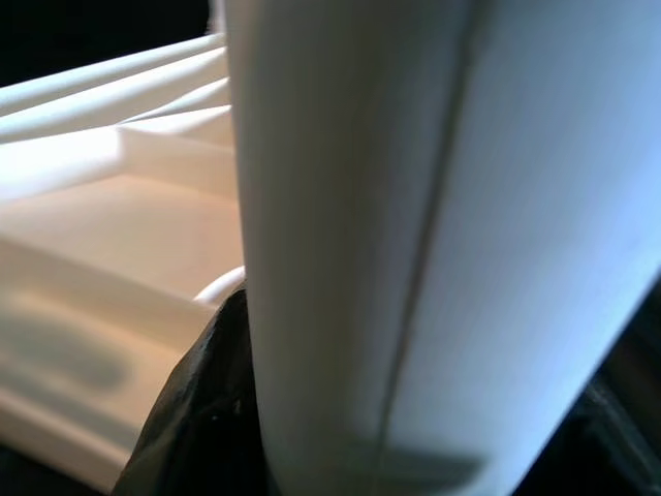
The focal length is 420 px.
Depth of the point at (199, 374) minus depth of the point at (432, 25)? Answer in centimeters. about 2.4cm
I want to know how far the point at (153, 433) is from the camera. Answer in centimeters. about 5.8cm
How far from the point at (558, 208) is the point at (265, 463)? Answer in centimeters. about 5.3cm
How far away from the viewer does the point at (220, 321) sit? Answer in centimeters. about 7.0cm
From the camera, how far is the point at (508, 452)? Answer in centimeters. about 5.5cm
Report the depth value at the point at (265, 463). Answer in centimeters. about 6.2cm
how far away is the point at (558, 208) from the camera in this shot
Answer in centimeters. about 4.3cm
